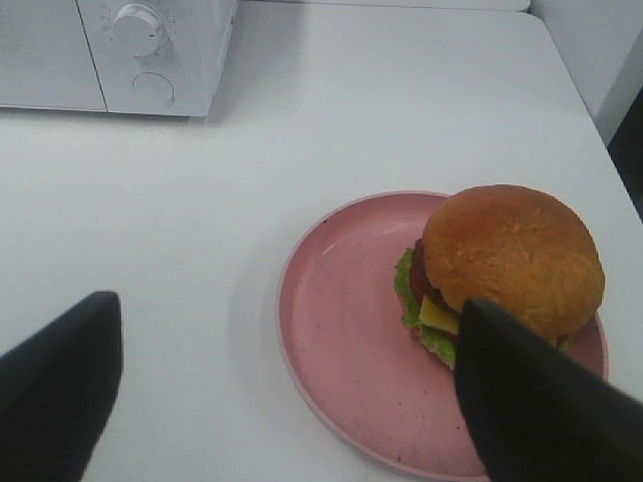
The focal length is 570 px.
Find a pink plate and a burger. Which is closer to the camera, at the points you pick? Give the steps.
Pink plate: pixel (352, 321), depth ≈ 37.9 cm
Burger: pixel (514, 258), depth ≈ 30.8 cm
Depths: 30.8 < 37.9
Answer: burger
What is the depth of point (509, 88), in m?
0.56
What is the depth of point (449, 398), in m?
0.34
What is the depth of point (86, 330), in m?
0.10
